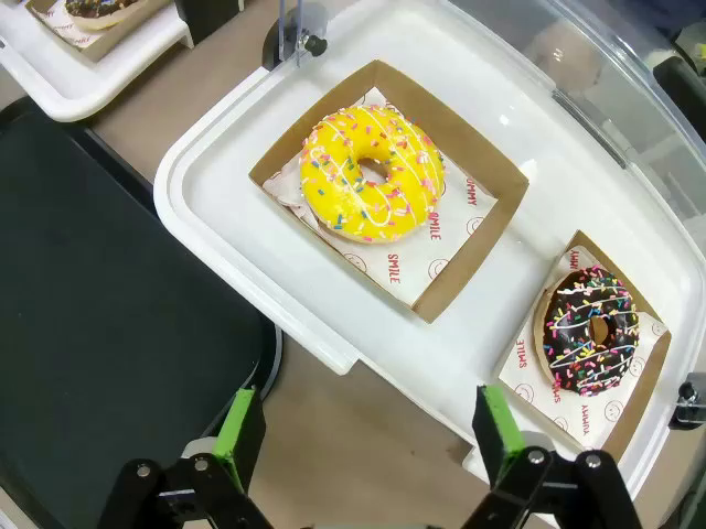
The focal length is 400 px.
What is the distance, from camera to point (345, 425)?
0.23 m

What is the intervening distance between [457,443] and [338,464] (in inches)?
3.00

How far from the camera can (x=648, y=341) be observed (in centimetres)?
23.6

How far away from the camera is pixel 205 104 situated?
26.2 cm

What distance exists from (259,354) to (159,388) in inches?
2.99

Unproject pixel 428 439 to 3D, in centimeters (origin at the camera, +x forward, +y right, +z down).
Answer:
(23.5, 5.1, 10.2)

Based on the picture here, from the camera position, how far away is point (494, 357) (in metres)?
0.24

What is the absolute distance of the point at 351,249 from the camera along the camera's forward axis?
9.62 inches

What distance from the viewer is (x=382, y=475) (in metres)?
0.23

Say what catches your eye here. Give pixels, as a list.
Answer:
- yellow sprinkled donut (373, 173)

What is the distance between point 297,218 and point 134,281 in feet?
0.41

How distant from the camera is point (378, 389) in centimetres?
24.0

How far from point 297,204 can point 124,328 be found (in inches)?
5.90

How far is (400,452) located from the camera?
0.767ft

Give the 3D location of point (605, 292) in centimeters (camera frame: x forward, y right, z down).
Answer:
(22.3, 16.7, 1.0)
